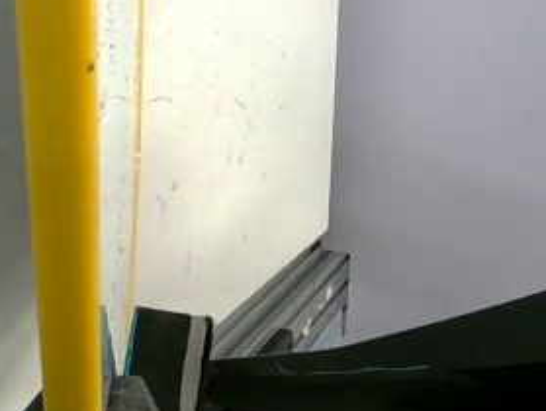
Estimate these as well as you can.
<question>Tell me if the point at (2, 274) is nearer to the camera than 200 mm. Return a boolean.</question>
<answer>False</answer>
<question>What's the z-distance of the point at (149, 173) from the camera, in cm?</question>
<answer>About 40.0 cm.</answer>
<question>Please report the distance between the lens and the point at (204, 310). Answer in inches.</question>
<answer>About 19.1 in.</answer>
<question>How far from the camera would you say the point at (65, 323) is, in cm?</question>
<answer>About 6.6 cm.</answer>
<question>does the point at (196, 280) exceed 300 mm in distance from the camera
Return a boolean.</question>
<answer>True</answer>
